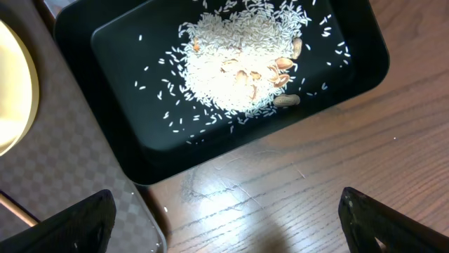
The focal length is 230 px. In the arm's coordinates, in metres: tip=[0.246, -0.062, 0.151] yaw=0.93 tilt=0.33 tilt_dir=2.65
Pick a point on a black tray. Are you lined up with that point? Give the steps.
Black tray: pixel (155, 154)
Where the gripper would land: (230, 146)
Offset right in the picture: about -0.087 m
Offset up in the picture: about -0.017 m
Picture right, in the arm's axes = (cos(yaw), sin(yaw)) = (cos(0.93), sin(0.93)) = (0.598, 0.802)
Picture up, in the arm's axes = (-sin(yaw), cos(yaw)) = (-0.802, 0.598)
Move = offset right * picture right + offset up * picture up = -0.087 * (0.598, 0.802) + (-0.017) * (-0.802, 0.598) = (-0.038, -0.080) m
Goal = tip + move = (0.246, -0.062) + (-0.038, -0.080) = (0.208, -0.142) m
Distance to move = sqrt((-0.038)^2 + (-0.080)^2) = 0.089 m
Lined up (within 0.02 m)? 0.089 >= 0.02, so no
